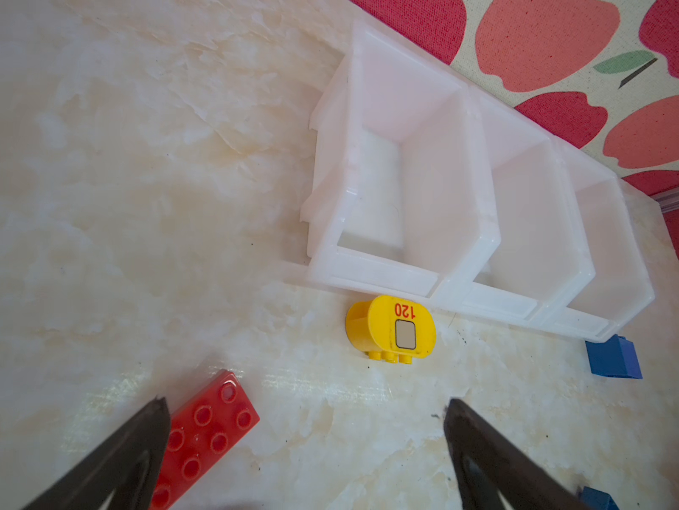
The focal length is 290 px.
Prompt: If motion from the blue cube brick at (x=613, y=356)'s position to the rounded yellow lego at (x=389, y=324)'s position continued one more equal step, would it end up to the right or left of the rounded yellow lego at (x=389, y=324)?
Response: left

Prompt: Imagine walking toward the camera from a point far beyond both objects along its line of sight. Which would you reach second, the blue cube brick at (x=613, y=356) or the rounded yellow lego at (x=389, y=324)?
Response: the rounded yellow lego

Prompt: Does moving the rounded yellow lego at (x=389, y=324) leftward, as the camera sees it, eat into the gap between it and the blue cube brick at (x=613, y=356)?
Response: no

